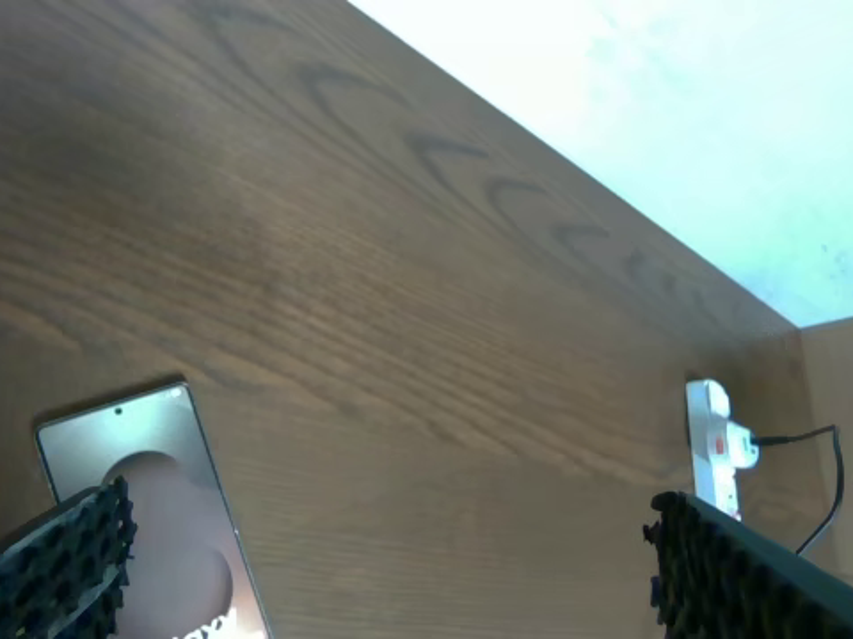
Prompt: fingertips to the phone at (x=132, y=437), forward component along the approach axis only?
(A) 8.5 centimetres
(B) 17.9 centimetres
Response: (B) 17.9 centimetres

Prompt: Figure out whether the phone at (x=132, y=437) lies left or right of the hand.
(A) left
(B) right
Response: (A) left

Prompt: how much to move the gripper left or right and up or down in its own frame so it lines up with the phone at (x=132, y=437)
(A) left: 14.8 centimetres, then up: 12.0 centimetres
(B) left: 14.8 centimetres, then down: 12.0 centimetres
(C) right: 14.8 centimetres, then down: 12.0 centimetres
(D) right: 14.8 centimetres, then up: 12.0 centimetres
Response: (B) left: 14.8 centimetres, then down: 12.0 centimetres

